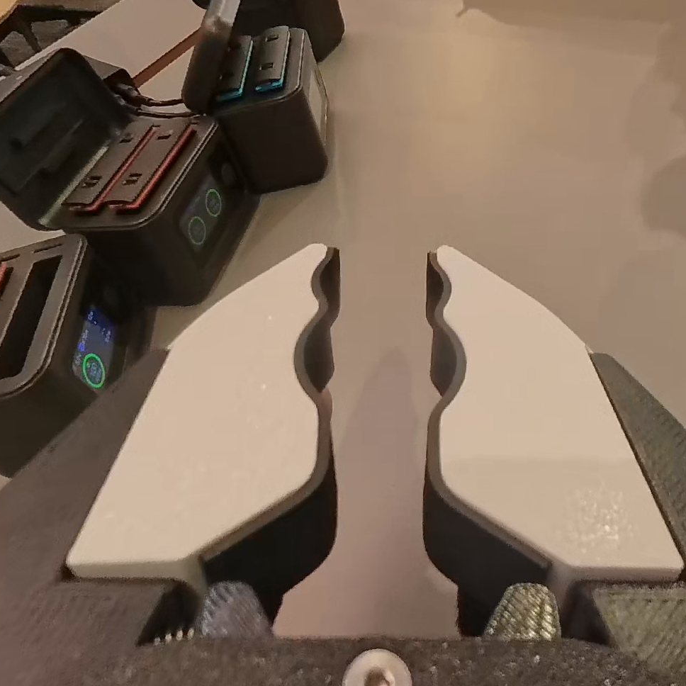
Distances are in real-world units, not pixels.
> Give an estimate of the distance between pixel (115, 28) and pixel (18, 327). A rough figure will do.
About 0.42 metres.
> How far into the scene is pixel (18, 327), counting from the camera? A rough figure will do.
About 0.21 metres.
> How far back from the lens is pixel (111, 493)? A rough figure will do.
About 0.07 metres.
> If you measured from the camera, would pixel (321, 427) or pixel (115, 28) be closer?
Pixel (321, 427).
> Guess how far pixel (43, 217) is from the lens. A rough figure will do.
About 0.24 metres.
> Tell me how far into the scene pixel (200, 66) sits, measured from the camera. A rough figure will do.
About 0.24 metres.
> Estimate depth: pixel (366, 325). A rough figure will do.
About 0.22 metres.
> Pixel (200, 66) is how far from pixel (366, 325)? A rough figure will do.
About 0.13 metres.
